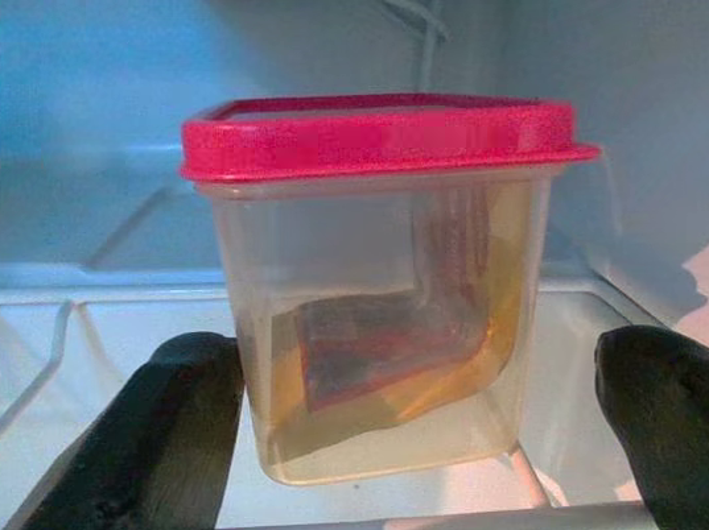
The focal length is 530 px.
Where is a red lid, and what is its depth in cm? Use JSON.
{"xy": [306, 137], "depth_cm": 7.0}
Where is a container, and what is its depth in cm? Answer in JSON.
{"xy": [379, 218], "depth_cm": 8.1}
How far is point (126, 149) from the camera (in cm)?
29.4
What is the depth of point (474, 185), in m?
0.081
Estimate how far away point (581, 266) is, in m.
0.169
